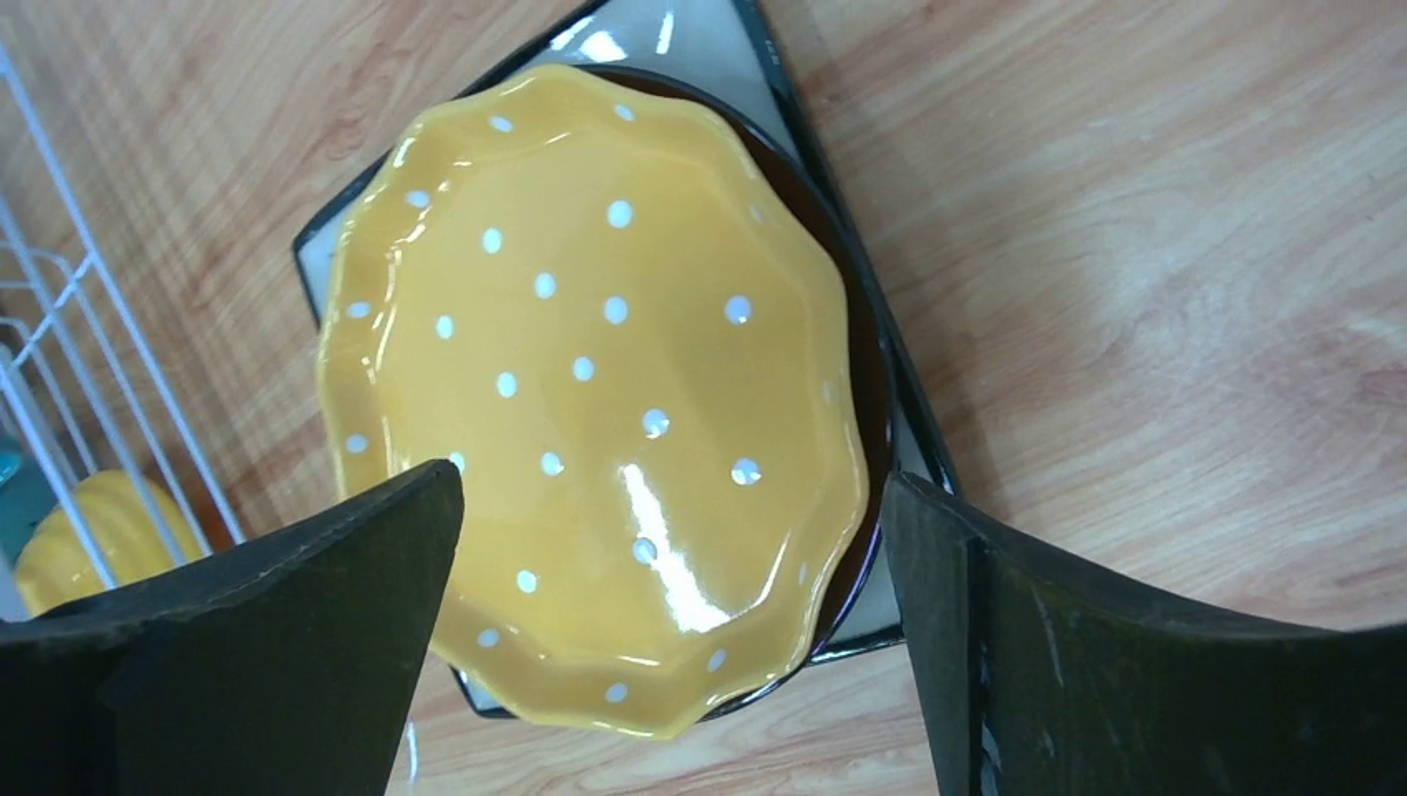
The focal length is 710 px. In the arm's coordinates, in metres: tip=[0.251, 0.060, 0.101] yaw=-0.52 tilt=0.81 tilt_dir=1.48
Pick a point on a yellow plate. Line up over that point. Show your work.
Yellow plate: at (583, 332)
Going straight down, the gripper lands at: (750, 434)
Error right in the image: about -0.054 m
Error up in the image: about 0.026 m
Image right, in the arm's axes = (cos(yaw), sin(yaw)) = (cos(-0.52), sin(-0.52)) = (0.868, -0.497)
Image up, in the arm's axes = (-sin(yaw), cos(yaw)) = (0.497, 0.868)
Move = error right * image right + error up * image up = -0.054 * (0.868, -0.497) + 0.026 * (0.497, 0.868) = (-0.034, 0.049) m
New position = tip + move = (0.251, 0.060) + (-0.034, 0.049) = (0.217, 0.109) m
Length of the move = sqrt((-0.034)^2 + 0.049^2) = 0.060 m
Lined up before moving (within 0.02 m)? 0.060 >= 0.02, so no
